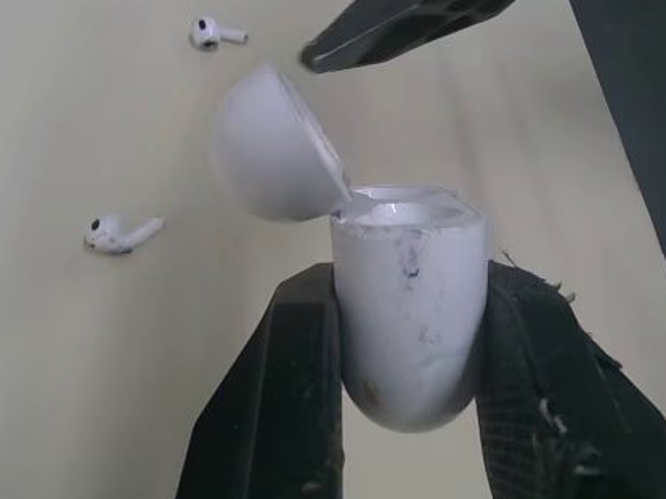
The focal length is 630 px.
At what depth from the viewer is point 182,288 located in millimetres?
235

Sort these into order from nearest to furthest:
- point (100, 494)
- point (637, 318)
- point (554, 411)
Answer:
point (554, 411) → point (100, 494) → point (637, 318)

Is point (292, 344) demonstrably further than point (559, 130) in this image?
No

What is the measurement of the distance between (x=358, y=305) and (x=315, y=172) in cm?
1.9

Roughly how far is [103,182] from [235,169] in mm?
197

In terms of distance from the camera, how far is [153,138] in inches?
11.08

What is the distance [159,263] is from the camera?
0.786ft

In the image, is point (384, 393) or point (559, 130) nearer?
point (384, 393)

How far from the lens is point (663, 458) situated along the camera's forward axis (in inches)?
2.32

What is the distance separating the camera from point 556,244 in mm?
288

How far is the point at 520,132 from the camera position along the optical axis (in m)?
0.335

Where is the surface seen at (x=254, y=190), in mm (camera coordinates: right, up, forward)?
(-10, 8, 84)

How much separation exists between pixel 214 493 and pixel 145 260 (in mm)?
189

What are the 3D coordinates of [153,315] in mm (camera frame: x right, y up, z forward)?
(-64, -24, 226)

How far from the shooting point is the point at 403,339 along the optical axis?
0.076 m

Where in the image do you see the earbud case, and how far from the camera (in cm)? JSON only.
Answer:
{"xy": [405, 310], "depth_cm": 7.5}

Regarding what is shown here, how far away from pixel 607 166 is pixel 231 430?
0.316 metres

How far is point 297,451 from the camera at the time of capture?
6.2cm
